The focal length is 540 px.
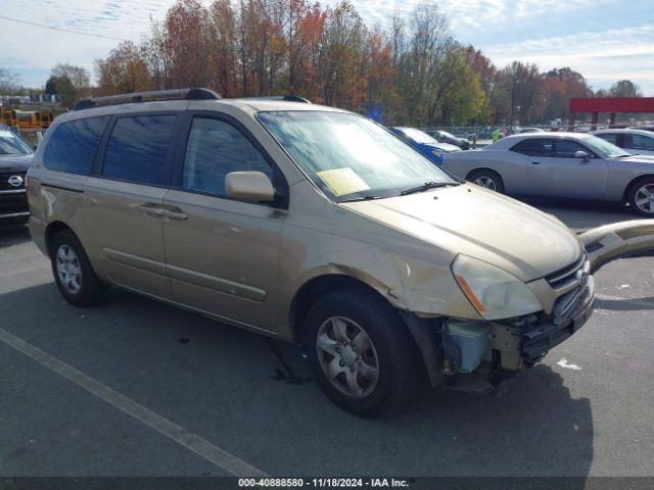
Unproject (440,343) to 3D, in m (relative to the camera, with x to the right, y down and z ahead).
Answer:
(0.62, 0.53, 2.91)

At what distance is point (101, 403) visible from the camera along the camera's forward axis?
11.3 feet

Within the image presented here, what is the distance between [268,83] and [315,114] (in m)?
45.9

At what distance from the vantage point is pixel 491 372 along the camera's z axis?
286 centimetres

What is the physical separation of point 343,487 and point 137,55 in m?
55.2

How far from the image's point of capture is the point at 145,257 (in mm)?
4258

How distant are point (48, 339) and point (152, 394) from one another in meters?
1.53

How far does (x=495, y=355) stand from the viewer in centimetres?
281

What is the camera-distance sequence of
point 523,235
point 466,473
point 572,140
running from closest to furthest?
1. point 466,473
2. point 523,235
3. point 572,140

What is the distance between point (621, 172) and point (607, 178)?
0.25m

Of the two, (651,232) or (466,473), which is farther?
(651,232)

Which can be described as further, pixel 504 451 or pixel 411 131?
pixel 411 131

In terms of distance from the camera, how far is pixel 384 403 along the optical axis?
305 cm

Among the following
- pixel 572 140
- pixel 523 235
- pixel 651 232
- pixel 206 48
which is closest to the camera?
pixel 523 235

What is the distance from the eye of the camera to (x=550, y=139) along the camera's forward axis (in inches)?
413

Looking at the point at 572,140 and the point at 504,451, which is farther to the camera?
the point at 572,140

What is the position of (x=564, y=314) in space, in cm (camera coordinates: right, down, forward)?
(131, 39, 296)

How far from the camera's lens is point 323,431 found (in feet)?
10.2

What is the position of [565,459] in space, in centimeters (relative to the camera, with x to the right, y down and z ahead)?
(124, 112, 279)

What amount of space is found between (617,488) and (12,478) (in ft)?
9.79

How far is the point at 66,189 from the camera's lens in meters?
4.96

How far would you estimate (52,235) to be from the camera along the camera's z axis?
5406mm

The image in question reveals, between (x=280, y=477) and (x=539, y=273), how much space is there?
1.72 m
